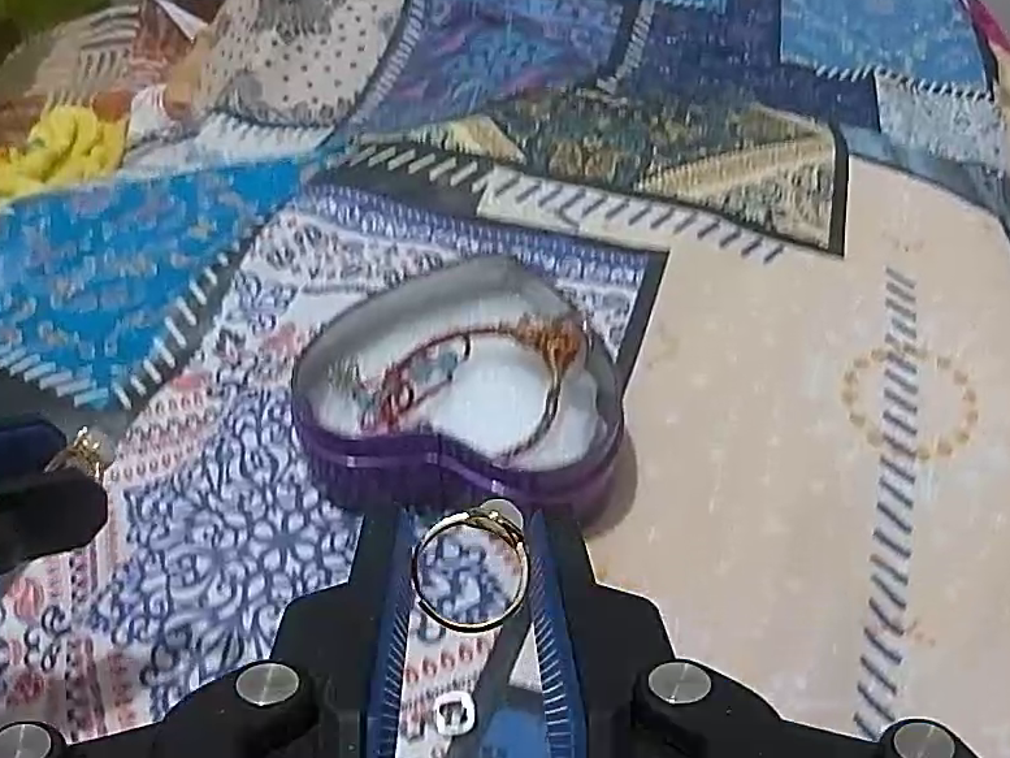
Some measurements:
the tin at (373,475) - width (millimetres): 100
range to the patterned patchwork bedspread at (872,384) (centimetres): 27
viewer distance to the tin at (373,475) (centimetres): 23
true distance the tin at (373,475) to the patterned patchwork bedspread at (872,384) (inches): 7
